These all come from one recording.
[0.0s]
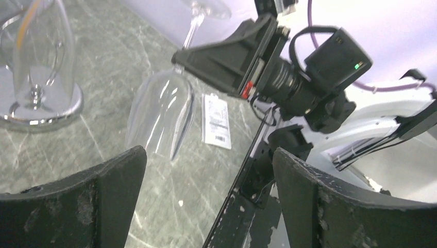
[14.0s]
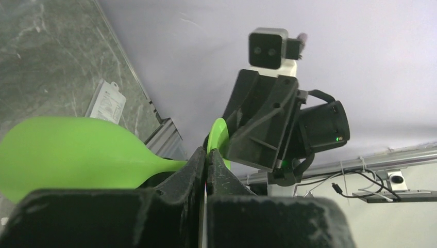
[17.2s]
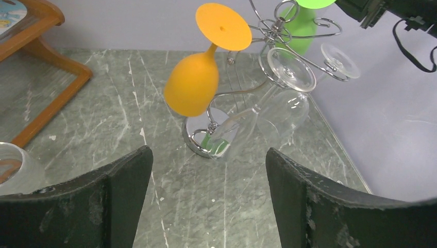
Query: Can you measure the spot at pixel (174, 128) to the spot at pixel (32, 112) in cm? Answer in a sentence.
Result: Going straight from the spot at pixel (174, 128) to the spot at pixel (32, 112) covers 30cm.
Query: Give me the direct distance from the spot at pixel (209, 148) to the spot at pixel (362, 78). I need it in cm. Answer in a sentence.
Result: The vector from the spot at pixel (209, 148) to the spot at pixel (362, 78) has a length of 54cm.
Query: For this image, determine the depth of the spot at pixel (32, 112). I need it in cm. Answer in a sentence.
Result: Along the camera's viewing axis, the spot at pixel (32, 112) is 47cm out.
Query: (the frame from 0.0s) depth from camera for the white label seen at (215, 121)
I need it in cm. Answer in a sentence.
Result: The distance from the camera to the white label seen at (215, 121) is 58cm.
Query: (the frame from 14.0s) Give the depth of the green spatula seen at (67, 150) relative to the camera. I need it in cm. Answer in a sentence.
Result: Measured from the camera, the green spatula seen at (67, 150) is 16cm away.
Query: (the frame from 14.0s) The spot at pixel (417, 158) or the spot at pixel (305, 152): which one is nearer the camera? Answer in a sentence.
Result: Of the two, the spot at pixel (417, 158) and the spot at pixel (305, 152), the one nearest the camera is the spot at pixel (305, 152).
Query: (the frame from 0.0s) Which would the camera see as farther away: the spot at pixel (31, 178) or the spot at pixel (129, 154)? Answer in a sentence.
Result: Of the spot at pixel (31, 178) and the spot at pixel (129, 154), the one with the larger depth is the spot at pixel (31, 178).
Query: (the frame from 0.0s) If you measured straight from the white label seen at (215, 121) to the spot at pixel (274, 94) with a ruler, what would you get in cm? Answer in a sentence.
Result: The distance of the white label seen at (215, 121) from the spot at pixel (274, 94) is about 30cm.
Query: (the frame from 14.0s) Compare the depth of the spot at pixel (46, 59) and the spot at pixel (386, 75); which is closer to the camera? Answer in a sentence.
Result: When the spot at pixel (46, 59) and the spot at pixel (386, 75) are compared by distance to the camera, the closer is the spot at pixel (46, 59).
